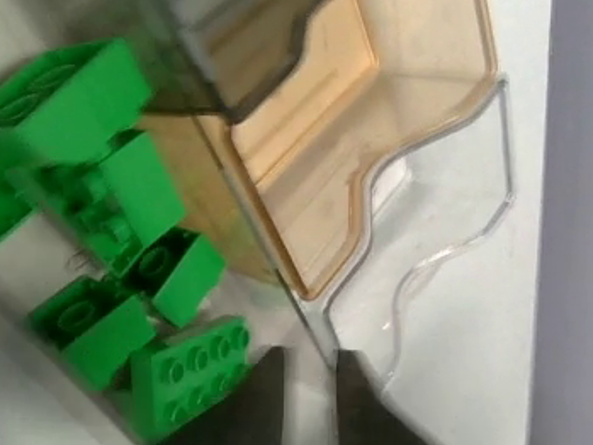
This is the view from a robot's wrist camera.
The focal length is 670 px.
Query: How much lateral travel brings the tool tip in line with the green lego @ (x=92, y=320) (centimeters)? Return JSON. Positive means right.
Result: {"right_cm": -7.6}
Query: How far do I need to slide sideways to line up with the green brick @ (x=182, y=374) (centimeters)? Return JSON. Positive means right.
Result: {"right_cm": -5.0}
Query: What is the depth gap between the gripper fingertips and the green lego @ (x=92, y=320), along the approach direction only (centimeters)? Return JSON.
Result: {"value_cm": 5.1}
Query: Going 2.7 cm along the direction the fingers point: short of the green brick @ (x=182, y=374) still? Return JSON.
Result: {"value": true}
